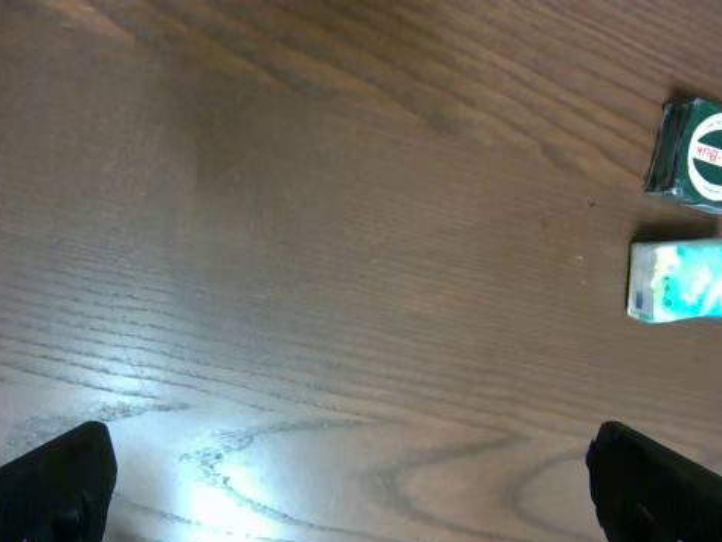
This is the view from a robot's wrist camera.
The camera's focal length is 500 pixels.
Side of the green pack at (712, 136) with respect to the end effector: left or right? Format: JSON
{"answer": "right"}
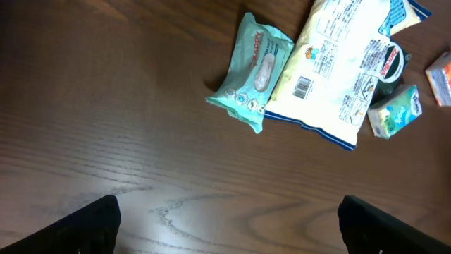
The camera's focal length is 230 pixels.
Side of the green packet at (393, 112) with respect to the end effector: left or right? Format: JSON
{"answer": "right"}
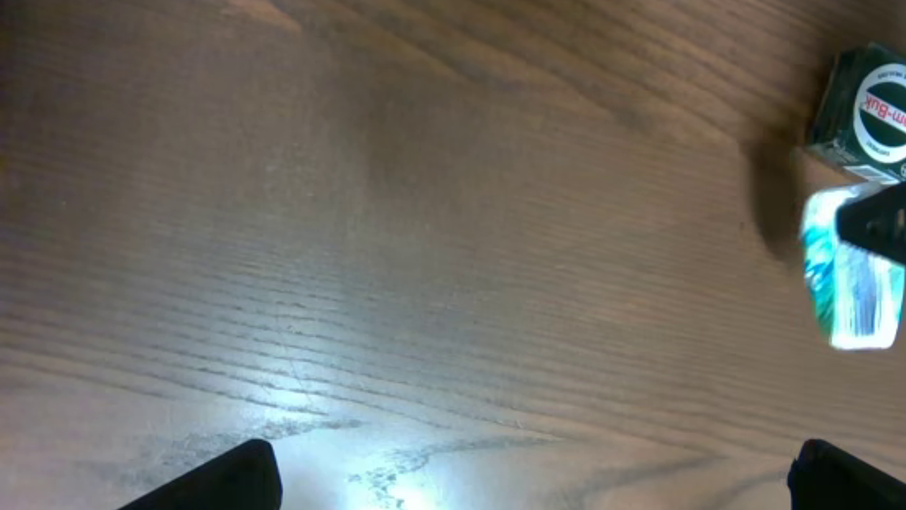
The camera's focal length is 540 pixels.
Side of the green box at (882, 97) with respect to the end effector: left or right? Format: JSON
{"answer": "right"}
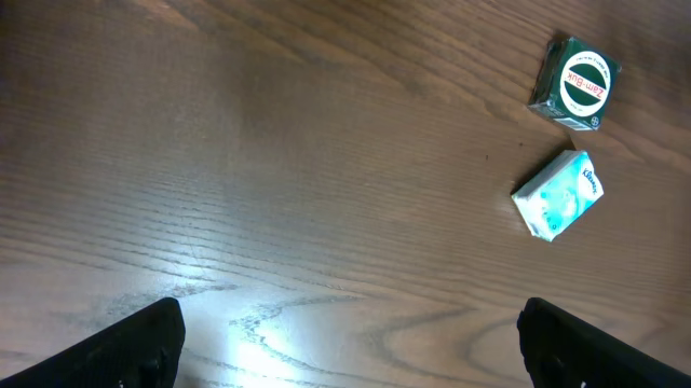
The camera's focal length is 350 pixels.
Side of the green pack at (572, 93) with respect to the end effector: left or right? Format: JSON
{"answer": "right"}
